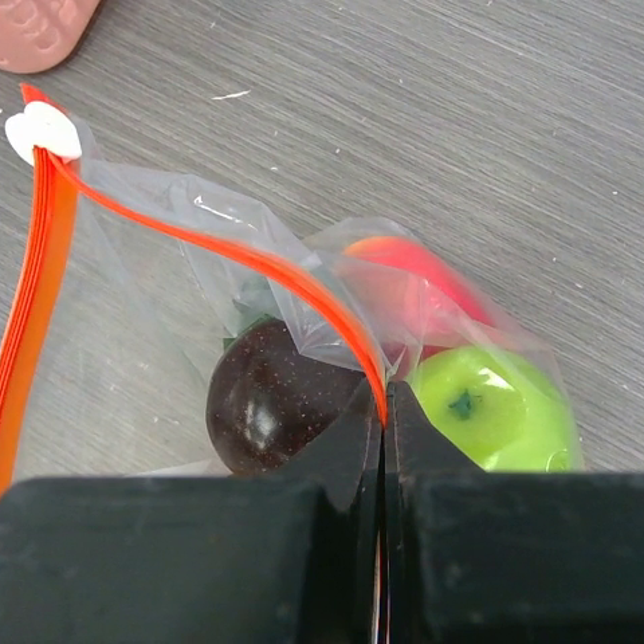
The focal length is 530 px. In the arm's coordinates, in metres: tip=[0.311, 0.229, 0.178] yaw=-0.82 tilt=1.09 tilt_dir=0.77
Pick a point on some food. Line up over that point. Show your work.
Food: pixel (274, 399)
Going straight down, the gripper lands at: (398, 419)
Gap right in the image ~ -0.042 m
Gap up in the image ~ 0.001 m
Image right, in the arm's axes = (cos(yaw), sin(yaw)) = (cos(-0.82), sin(-0.82)) = (0.682, -0.731)
Image up, in the arm's axes = (-sin(yaw), cos(yaw)) = (0.731, 0.682)
Move = gap right * image right + gap up * image up = -0.042 * (0.682, -0.731) + 0.001 * (0.731, 0.682) = (-0.028, 0.031) m
New position = tip + move = (0.311, 0.229) + (-0.028, 0.031) = (0.283, 0.260) m
Distance to move = sqrt((-0.028)**2 + 0.031**2) = 0.042 m
Lined up before moving (within 0.02 m)? 0.042 >= 0.02, so no
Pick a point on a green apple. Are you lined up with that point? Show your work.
Green apple: pixel (489, 401)
Going straight down, the gripper lands at: (398, 419)
Gap right in the image ~ 0.037 m
Gap up in the image ~ 0.001 m
Image right, in the arm's axes = (cos(yaw), sin(yaw)) = (cos(-0.82), sin(-0.82)) = (0.682, -0.731)
Image up, in the arm's axes = (-sin(yaw), cos(yaw)) = (0.731, 0.682)
Move = gap right * image right + gap up * image up = 0.037 * (0.682, -0.731) + 0.001 * (0.731, 0.682) = (0.026, -0.026) m
New position = tip + move = (0.311, 0.229) + (0.026, -0.026) = (0.337, 0.203) m
Distance to move = sqrt(0.026**2 + (-0.026)**2) = 0.037 m
Lined up (within 0.02 m)? 0.037 >= 0.02, so no
